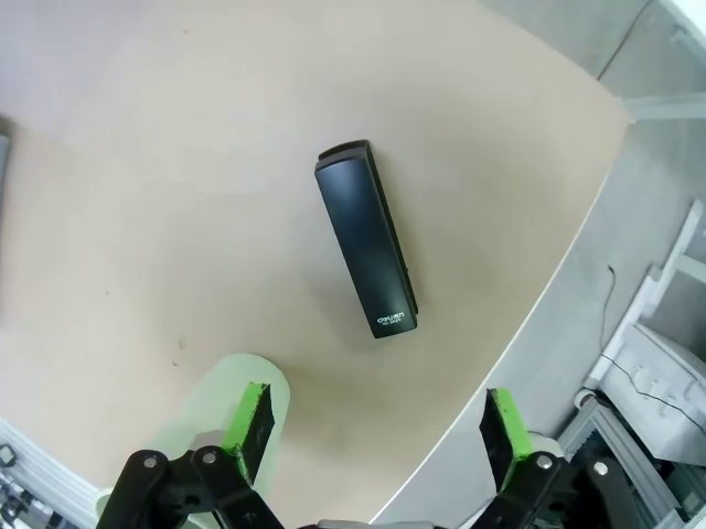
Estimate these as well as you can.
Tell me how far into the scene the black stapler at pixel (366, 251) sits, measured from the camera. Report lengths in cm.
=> 20.9 centimetres
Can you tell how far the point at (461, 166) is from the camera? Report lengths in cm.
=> 23.0 centimetres
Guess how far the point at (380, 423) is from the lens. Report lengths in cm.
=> 29.6 centimetres
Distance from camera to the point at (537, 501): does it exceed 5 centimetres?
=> yes
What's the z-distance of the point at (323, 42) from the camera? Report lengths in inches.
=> 8.6 inches
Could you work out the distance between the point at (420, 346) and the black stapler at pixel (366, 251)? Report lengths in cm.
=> 9.6 centimetres
